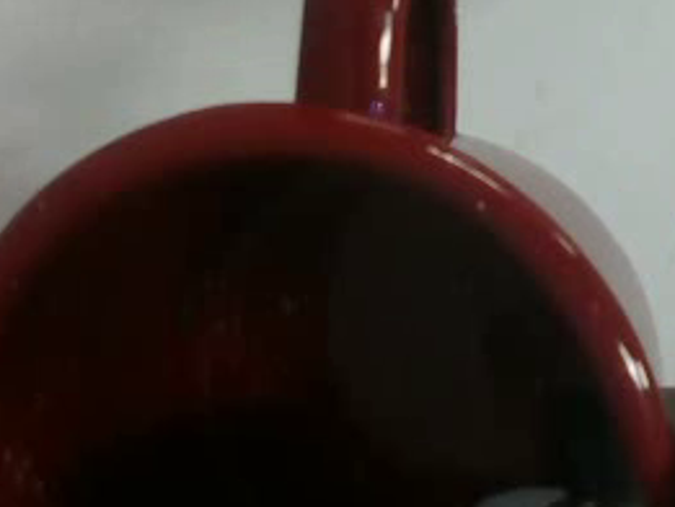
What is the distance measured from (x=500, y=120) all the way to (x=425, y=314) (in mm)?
162

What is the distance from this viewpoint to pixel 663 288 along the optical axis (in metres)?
0.369

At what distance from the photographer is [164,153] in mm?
177

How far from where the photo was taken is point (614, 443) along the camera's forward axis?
0.164 metres

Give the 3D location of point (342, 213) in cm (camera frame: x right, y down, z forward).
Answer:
(0.1, -0.6, 22.9)

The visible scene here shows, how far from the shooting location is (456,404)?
0.777 ft

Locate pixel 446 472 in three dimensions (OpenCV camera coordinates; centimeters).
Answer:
(1.7, 3.3, 24.0)

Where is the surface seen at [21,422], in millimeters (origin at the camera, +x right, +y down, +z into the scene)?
(-41, 22, 204)

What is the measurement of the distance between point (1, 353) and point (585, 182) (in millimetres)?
216

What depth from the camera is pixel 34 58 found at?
40.8 centimetres

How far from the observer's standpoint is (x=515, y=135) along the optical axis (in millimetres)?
386

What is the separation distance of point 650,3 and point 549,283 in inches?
9.57

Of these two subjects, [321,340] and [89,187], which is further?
[321,340]

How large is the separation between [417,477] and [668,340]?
141 mm

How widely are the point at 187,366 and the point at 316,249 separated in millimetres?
26

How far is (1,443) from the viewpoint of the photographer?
199 mm

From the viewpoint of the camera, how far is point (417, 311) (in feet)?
0.767

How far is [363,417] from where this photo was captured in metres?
0.241
